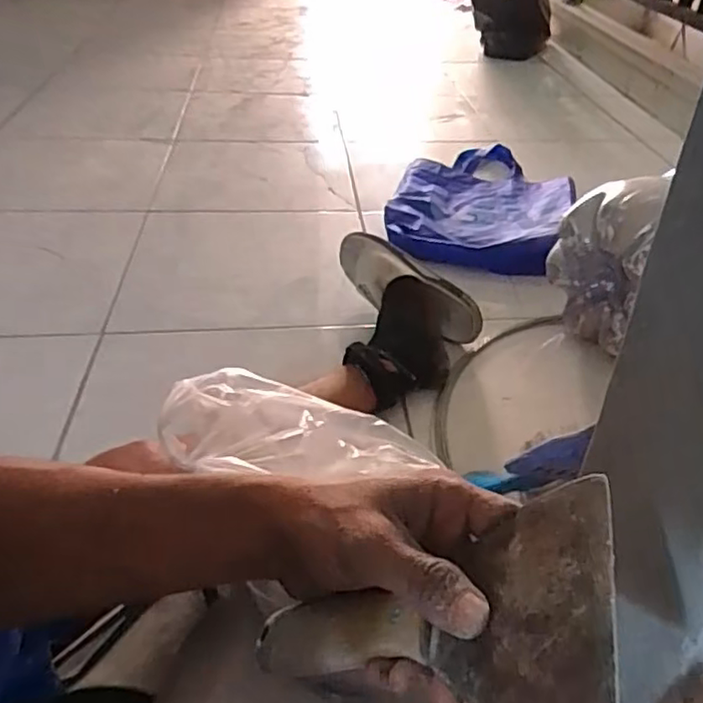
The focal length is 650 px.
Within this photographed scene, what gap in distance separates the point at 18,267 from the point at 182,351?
0.392 meters

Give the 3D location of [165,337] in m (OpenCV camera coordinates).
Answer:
(-0.264, -0.022, 0.969)

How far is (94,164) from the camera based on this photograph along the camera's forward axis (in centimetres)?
153.0

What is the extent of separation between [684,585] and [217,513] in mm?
206

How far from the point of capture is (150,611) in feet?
1.727

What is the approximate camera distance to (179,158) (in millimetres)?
1588

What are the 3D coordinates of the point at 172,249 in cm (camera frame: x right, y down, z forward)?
(-31.0, -18.1, 117.4)

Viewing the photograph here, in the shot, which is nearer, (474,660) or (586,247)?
(474,660)

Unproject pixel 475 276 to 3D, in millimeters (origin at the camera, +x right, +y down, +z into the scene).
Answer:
(223, -136, 1151)

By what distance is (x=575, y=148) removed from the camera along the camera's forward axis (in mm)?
1785

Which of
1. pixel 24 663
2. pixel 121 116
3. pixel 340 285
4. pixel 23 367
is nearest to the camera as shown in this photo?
pixel 24 663

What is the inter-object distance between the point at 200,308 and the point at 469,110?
1397 mm

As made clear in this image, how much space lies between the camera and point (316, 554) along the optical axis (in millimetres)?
283

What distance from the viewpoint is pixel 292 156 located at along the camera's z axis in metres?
1.613

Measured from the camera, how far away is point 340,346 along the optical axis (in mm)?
970

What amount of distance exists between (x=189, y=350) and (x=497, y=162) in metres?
0.965

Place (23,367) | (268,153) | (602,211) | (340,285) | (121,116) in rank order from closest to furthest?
(602,211)
(23,367)
(340,285)
(268,153)
(121,116)

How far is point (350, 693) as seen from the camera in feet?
1.812

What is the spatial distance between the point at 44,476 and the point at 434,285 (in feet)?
2.131

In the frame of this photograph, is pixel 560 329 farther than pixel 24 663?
Yes

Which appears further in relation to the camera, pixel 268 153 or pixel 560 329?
pixel 268 153

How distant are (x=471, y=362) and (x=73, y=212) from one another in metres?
0.803

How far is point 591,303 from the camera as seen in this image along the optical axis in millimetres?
905
